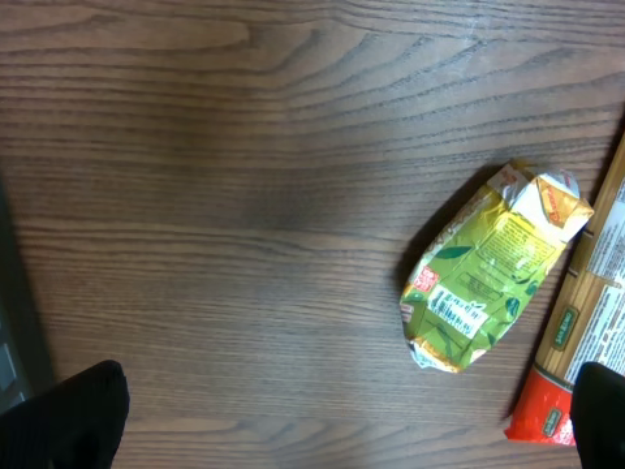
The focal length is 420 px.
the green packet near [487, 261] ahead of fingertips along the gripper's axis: 141 millimeters.
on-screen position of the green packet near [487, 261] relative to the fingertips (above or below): Above.
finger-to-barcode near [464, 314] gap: 185 millimeters.
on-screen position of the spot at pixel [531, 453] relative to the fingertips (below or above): Below.
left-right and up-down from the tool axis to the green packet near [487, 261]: 83 millimeters to the right; 48 millimeters down.
